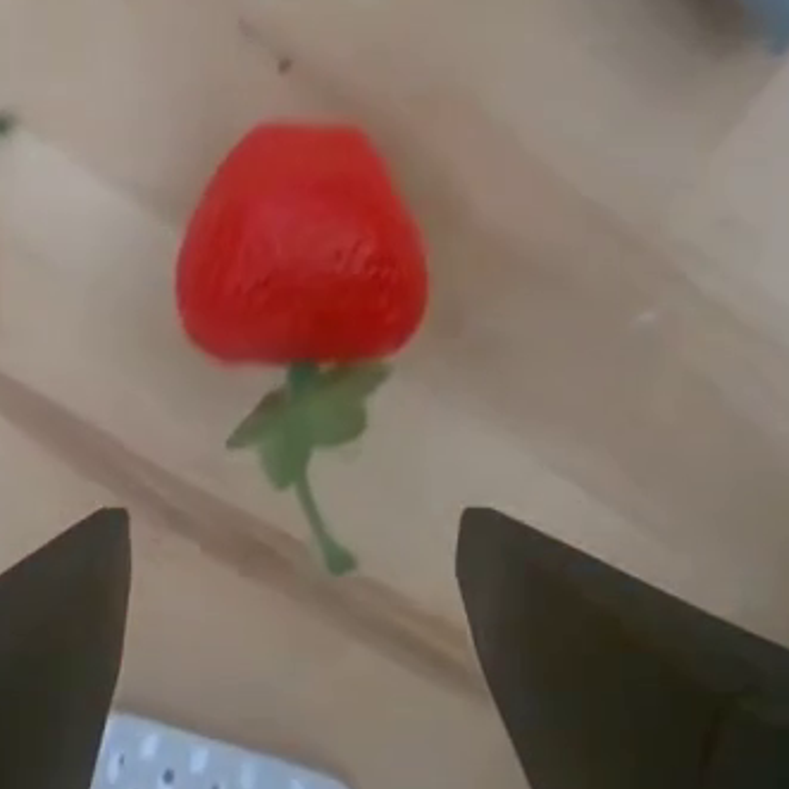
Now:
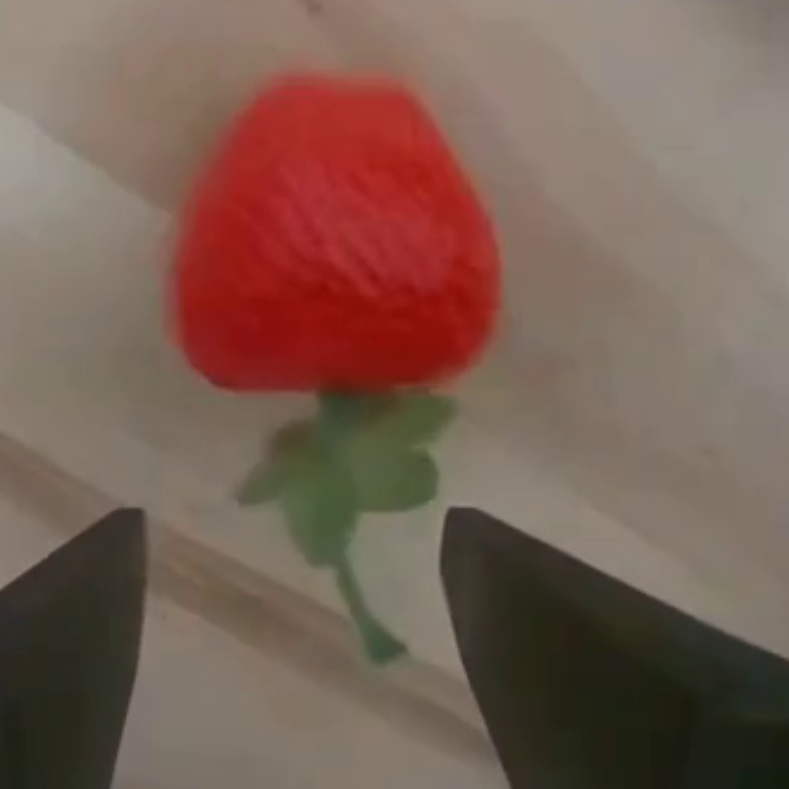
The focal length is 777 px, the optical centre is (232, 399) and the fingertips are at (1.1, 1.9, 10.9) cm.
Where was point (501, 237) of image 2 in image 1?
[429, 239]
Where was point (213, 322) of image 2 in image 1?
[204, 314]
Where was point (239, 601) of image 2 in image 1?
[234, 537]
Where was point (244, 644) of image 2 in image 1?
[238, 574]
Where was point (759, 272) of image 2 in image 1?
[666, 261]
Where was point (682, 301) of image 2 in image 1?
[601, 285]
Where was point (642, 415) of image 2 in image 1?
[573, 381]
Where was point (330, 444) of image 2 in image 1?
[295, 403]
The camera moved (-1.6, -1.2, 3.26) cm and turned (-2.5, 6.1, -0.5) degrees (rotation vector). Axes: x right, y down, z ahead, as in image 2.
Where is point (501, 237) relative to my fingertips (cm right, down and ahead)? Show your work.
Same point in image 1: (429, 239)
Lens distortion: small
With the camera's turn undone = (429, 239) rotated by (2.5, -6.1, 0.5) degrees = (346, 208)
Shift in x = 346 − 501 = -155 px
Pixels from centre = 346 − 232 = 114 px
Depth = (focal length × move right − pixels from centre × move ahead) ÷ shift = (777 × (-1.6) − 114 × 3.26) ÷ (-155) = (-1243.2 − 371.64) ÷ (-155) = -1614.84 ÷ (-155) = 10.4 cm
Right of the camera = (x − centre x) × depth ÷ focal length = (501 − 232) × 10.4 ÷ 777 = 3.6 cm
Down from the camera = (y − centre y) × depth ÷ focal length = (237 − 399) × 10.4 ÷ 777 = -2.2 cm
From the fingertips = (right, down, depth) − fingertips = (3.6, -2.2, 10.4) − (1.1, 1.9, 10.9) = (2.5, -4.1, -0.5) cm
Between the fingers? no
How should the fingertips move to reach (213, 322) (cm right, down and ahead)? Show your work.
Same point in image 1: (204, 314)
Lens distortion: small
With the camera's turn undone = (204, 314) rotated by (2.5, -6.1, 0.5) degrees = (121, 278)
Shift in x = 121 − 213 = -92 px
Pixels from centre = 121 − 232 = -111 px
Depth = (focal length × move right − pixels from centre × move ahead) ÷ shift = (777 × (-1.6) − (-111) × 3.26) ÷ (-92) = (-1243.2 − (-361.86)) ÷ (-92) = -881.34 ÷ (-92) = 9.6 cm
Right of the camera = (x − centre x) × depth ÷ focal length = (213 − 232) × 9.6 ÷ 777 = -0.2 cm
Down from the camera = (y − centre y) × depth ÷ focal length = (322 − 399) × 9.6 ÷ 777 = -1.0 cm
From the fingertips = (right, down, depth) − fingertips = (-0.2, -1.0, 9.6) − (1.1, 1.9, 10.9) = (-1.3, -2.9, -1.3) cm
Between the fingers? no
